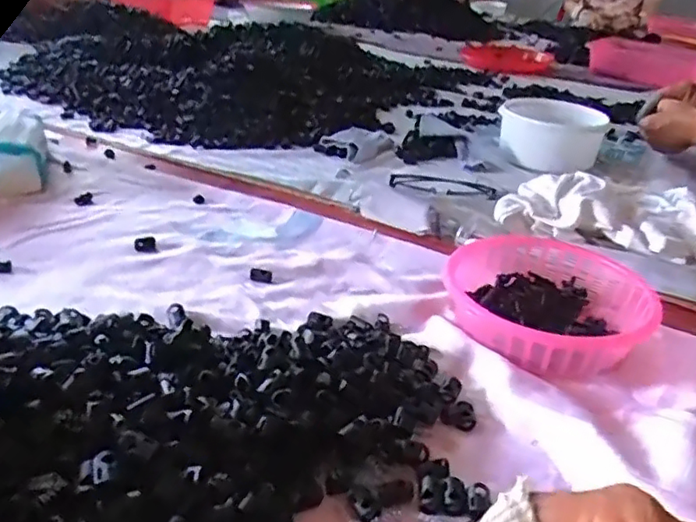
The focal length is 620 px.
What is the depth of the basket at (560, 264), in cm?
52.9
